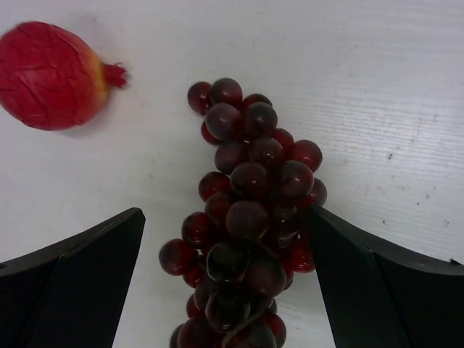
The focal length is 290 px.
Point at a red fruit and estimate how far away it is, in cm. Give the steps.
Position in the image: (55, 83)
Edges: (21, 120), (78, 38)
Size in the image = sqrt((78 - 21)^2 + (120 - 38)^2) = 100 px
Actual size ≈ 6.3 cm
Distance = focal length * actual size / size in the image = 290 * 6.3 / 100 = 18.3 cm
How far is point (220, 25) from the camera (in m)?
0.192
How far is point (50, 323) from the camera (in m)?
0.074
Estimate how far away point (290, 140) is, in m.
0.160
